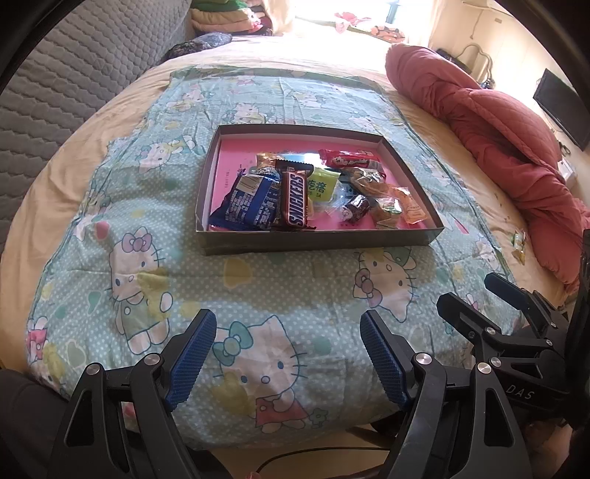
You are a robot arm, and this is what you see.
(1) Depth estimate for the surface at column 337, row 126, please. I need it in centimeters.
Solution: 41.3 centimeters
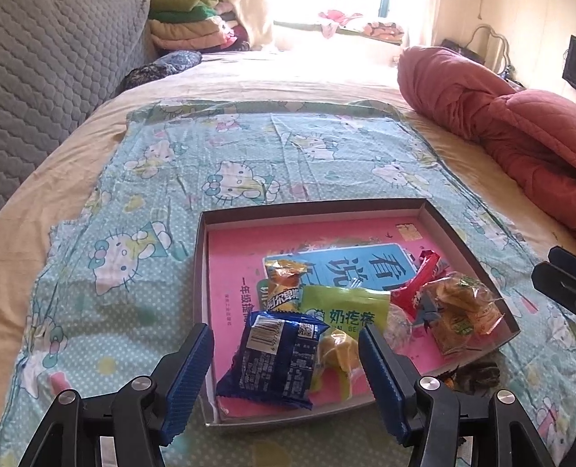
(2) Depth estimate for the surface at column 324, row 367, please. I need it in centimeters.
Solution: 18.7 centimeters
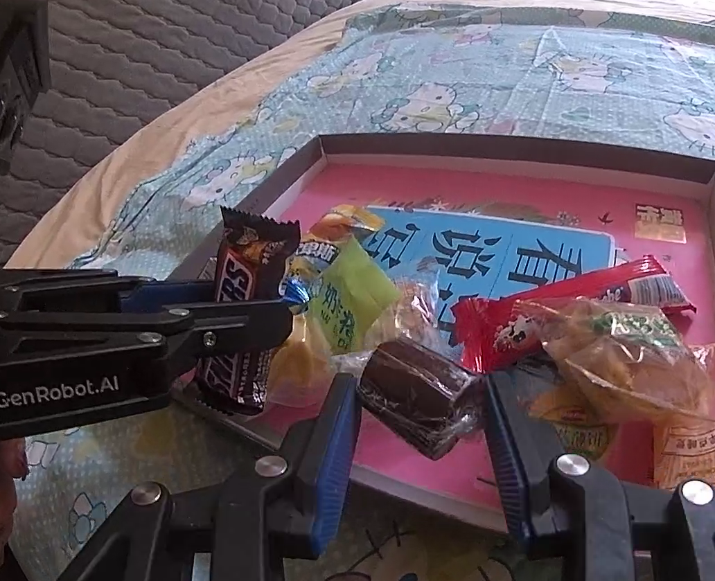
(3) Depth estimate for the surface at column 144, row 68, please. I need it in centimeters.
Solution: 58.3 centimeters
